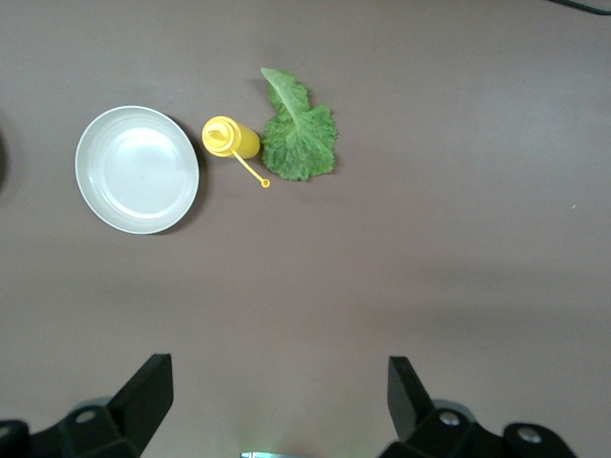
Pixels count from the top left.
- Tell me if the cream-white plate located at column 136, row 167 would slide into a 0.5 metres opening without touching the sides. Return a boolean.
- true
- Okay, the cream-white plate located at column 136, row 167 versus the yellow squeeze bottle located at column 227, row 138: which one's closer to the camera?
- the yellow squeeze bottle
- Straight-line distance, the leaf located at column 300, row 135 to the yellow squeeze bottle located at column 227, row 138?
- 0.15 metres
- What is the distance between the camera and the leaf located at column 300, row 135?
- 0.55 metres
